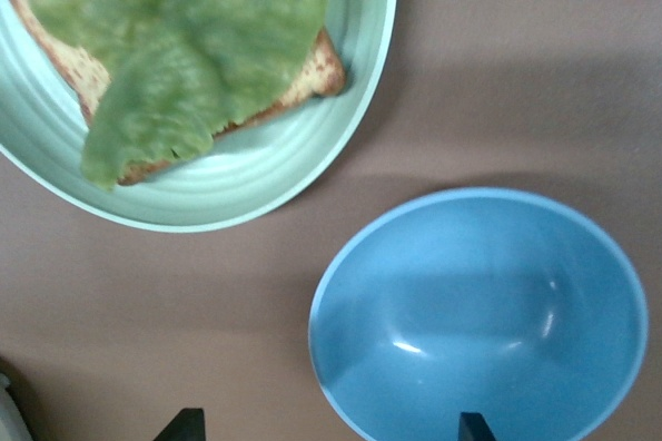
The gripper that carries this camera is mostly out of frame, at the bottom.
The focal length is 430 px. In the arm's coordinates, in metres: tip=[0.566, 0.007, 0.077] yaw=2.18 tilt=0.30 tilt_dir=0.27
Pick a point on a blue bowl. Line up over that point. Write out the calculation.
Blue bowl: at (487, 301)
Where the gripper would land: (346, 372)
Offset right in the image ≈ 0.069 m
Offset up in the image ≈ 0.022 m
Image right, in the arm's axes = (cos(yaw), sin(yaw)) = (cos(2.18), sin(2.18)) = (-0.572, 0.820)
Image up, in the arm's axes = (-sin(yaw), cos(yaw)) = (-0.820, -0.572)
Move = offset right × image right + offset up × image up = 0.069 × (-0.572, 0.820) + 0.022 × (-0.820, -0.572) = (-0.058, 0.044) m
Target = tip + move = (0.566, 0.007) + (-0.058, 0.044) = (0.508, 0.051) m
Length of the move = √((-0.058)² + 0.044²) = 0.073 m
Lined up before the move (within 0.02 m)? 0.073 ≥ 0.02, so no
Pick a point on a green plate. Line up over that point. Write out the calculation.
Green plate: at (260, 166)
Where the gripper would land: (346, 372)
Offset right in the image ≈ -0.042 m
Offset up in the image ≈ 0.090 m
Image right, in the arm's axes = (cos(yaw), sin(yaw)) = (cos(2.18), sin(2.18)) = (-0.572, 0.820)
Image up, in the arm's axes = (-sin(yaw), cos(yaw)) = (-0.820, -0.572)
Move = offset right × image right + offset up × image up = -0.042 × (-0.572, 0.820) + 0.090 × (-0.820, -0.572) = (-0.050, -0.086) m
Target = tip + move = (0.566, 0.007) + (-0.050, -0.086) = (0.516, -0.079) m
Length of the move = √((-0.050)² + (-0.086)²) = 0.099 m
Lined up before the move (within 0.02 m)? 0.099 ≥ 0.02, so no
